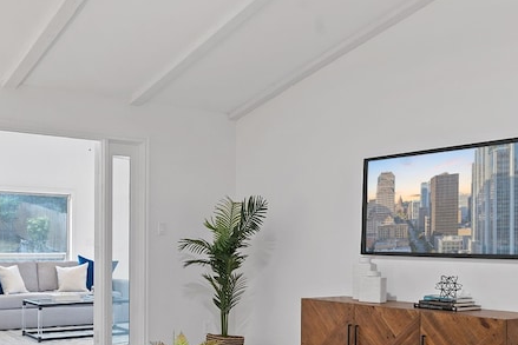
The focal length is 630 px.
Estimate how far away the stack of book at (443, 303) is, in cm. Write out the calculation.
Edges: (414, 303), (480, 305)
Actual size ≈ 38.4 cm
Size in pixels = sqrt((480 - 414)^2 + (305 - 303)^2) = 66 px
Depth = focal length * actual size / size in pixels = 630 * 38.4 / 66 = 366.5 cm
